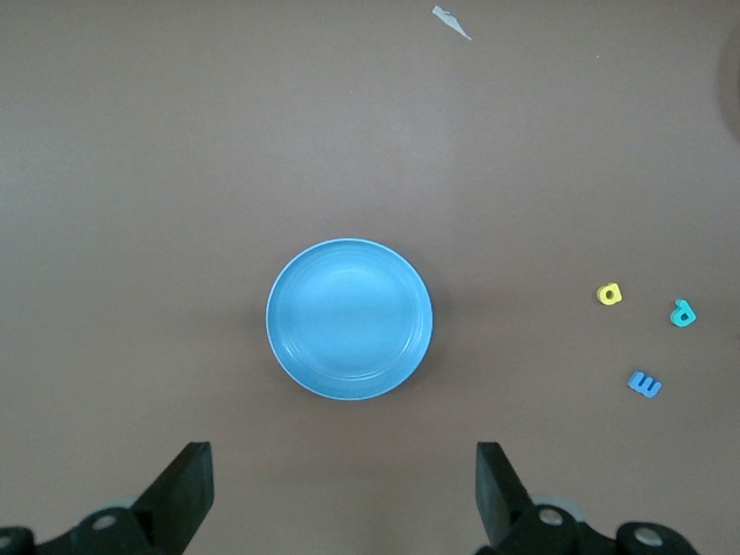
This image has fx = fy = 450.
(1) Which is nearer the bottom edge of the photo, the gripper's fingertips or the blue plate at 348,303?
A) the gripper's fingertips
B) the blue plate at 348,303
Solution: A
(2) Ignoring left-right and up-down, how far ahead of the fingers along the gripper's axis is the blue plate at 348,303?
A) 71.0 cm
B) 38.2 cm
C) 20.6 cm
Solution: B
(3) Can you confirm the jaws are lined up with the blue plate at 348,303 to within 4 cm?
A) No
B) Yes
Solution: B
